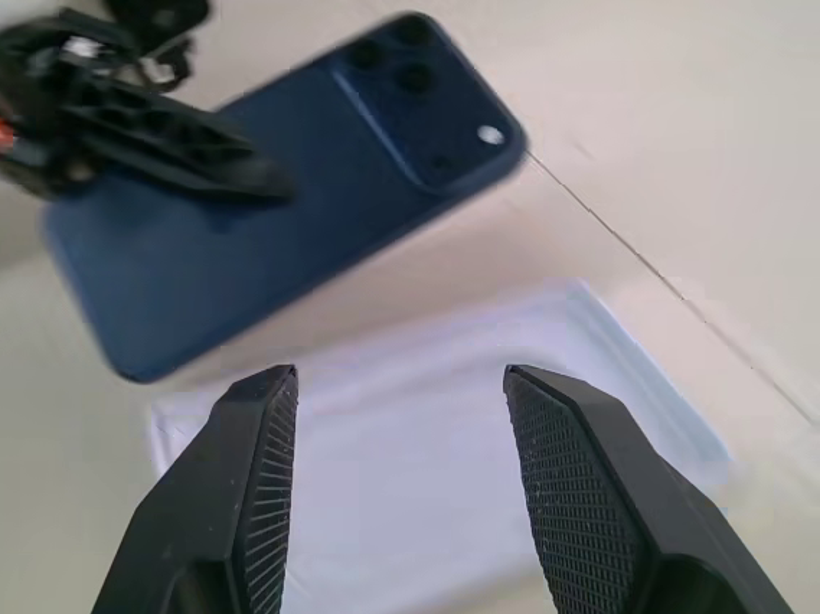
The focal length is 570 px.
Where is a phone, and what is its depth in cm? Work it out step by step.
Pixel: (389, 133)
Edge pixels: (81, 304), (482, 79)
Span in pixels = √((482 − 81)² + (304 − 79)²) = 460 px
Real span ≈ 14.9 cm
Distance = focal length × real span / span in pixels = 570 × 14.9 / 460 = 18.5 cm
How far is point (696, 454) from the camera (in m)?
0.198
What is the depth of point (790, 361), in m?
0.222
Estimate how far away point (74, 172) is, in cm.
18.7
